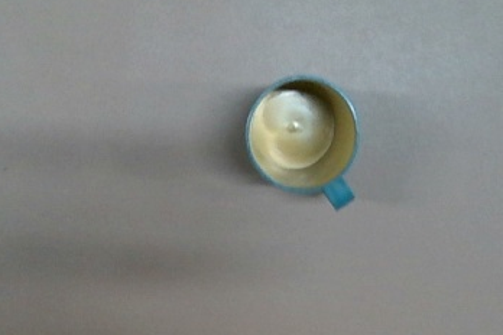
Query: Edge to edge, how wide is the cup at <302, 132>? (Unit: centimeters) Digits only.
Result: 9.4
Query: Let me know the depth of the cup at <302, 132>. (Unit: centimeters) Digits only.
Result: 48.7
